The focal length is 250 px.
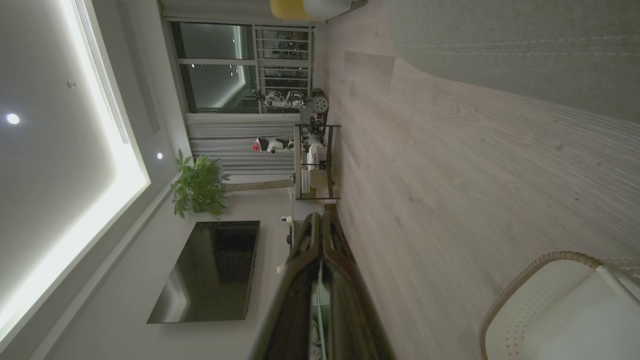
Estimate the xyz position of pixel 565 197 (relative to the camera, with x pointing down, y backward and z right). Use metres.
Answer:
(0.031, -0.449, 0.456)

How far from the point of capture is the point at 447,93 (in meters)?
0.79

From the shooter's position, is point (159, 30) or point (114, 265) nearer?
point (114, 265)

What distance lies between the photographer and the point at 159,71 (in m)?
3.59

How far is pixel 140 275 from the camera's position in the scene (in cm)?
240.6

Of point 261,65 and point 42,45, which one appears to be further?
point 261,65

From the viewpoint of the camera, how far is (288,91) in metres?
3.74

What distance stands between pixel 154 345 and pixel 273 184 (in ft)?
6.41

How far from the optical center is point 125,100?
326.4 centimetres

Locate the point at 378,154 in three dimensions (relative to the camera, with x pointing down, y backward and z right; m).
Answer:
(-0.148, -1.448, 0.346)

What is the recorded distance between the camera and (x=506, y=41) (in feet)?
0.80

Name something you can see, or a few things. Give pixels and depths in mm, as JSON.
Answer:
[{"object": "potted plant", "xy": [197, 187], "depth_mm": 3315}, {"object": "dark television", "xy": [210, 272], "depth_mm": 2308}]

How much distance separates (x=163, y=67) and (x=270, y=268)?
3282 mm

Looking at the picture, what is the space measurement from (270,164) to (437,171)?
11.242 ft

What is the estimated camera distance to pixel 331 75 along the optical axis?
2996 millimetres

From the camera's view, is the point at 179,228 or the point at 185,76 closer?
the point at 179,228

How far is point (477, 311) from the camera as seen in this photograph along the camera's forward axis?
27.05 inches

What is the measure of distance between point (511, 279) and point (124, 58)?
4472 mm
